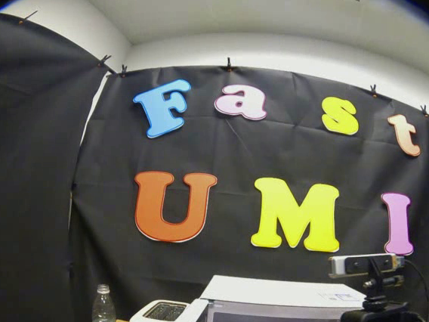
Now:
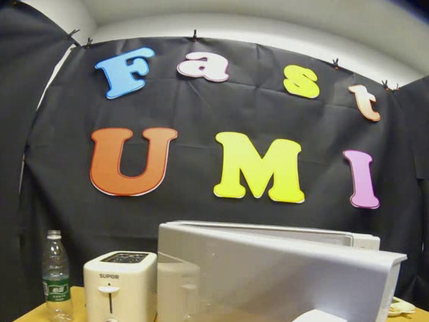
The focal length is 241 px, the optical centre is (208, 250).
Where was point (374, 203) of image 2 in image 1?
[408, 250]
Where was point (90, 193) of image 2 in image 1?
[135, 236]
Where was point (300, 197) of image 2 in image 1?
[334, 246]
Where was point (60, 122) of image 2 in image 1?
[103, 162]
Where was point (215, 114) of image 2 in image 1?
[254, 157]
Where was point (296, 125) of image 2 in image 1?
[334, 166]
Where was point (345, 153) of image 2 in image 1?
[383, 197]
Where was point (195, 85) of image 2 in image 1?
[234, 124]
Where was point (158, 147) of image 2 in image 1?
[199, 194]
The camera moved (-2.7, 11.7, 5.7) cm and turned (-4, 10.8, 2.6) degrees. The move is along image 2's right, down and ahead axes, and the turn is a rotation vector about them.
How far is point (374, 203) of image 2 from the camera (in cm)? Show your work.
In image 1: (408, 250)
Lens distortion: too large to triangulate
Depth ~ 81.3 cm
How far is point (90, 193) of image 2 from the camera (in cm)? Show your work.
In image 1: (135, 236)
Lens distortion: too large to triangulate
Depth ~ 71.7 cm
